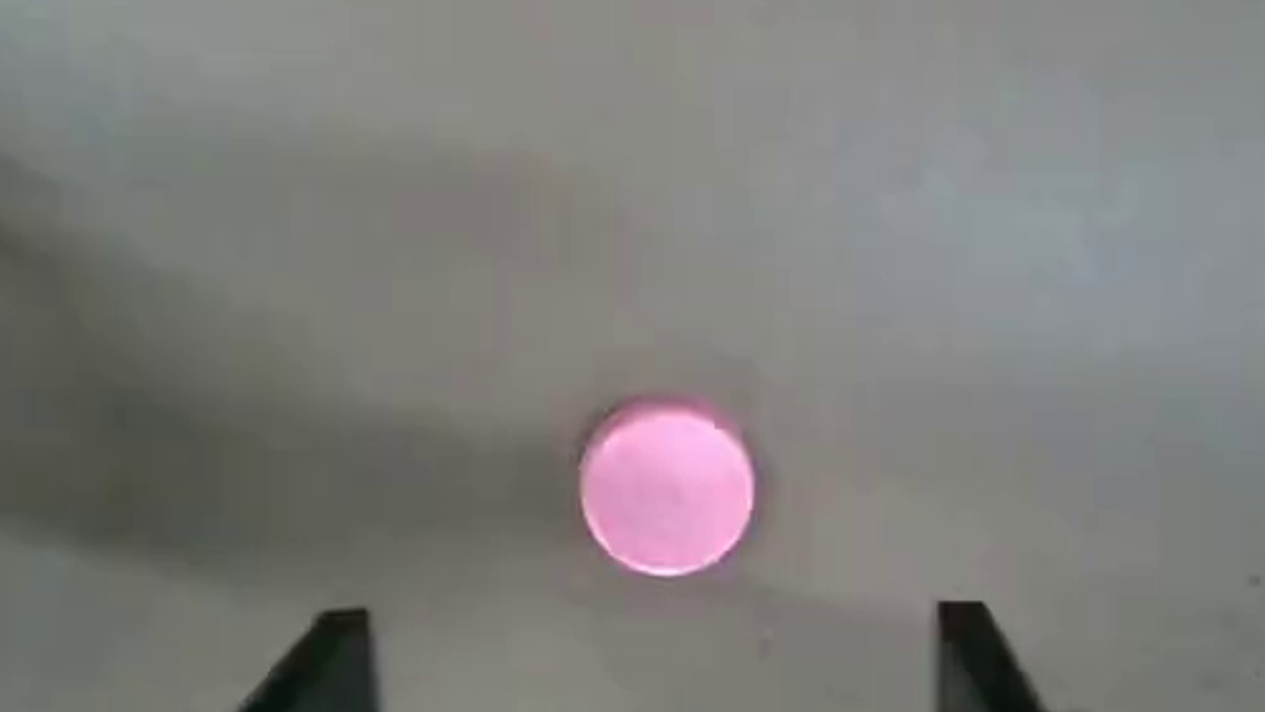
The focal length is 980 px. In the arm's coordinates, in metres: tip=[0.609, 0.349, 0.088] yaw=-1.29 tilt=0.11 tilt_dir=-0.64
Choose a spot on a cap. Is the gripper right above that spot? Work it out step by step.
Cap: at (667, 480)
Spot straight below the gripper: (654, 490)
Offset right in the picture: about 0.004 m
Offset up in the picture: about 0.002 m
Picture right, in the arm's axes = (cos(yaw), sin(yaw)) = (cos(-1.29), sin(-1.29)) = (0.277, -0.961)
Picture up, in the arm's axes = (-sin(yaw), cos(yaw)) = (0.961, 0.277)
Move = offset right * picture right + offset up * picture up = 0.004 * (0.277, -0.961) + 0.002 * (0.961, 0.277) = (0.003, -0.003) m
Goal = tip + move = (0.609, 0.349) + (0.003, -0.003) = (0.612, 0.346) m
Length of the move = sqrt(0.003^2 + (-0.003)^2) = 0.004 m
Lined up (within 0.02 m)? 0.004 < 0.02, so yes
